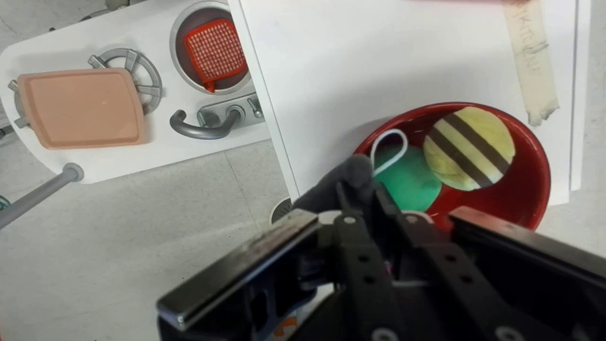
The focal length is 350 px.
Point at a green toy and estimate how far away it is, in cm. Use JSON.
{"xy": [409, 184], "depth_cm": 25.5}
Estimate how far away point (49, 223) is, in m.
1.32
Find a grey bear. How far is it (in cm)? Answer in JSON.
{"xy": [327, 192], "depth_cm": 16.7}
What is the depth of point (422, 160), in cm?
25.7
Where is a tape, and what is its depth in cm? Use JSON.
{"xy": [539, 94], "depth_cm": 27.9}
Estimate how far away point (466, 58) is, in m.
0.27
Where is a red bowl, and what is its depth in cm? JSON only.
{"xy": [525, 189], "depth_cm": 27.1}
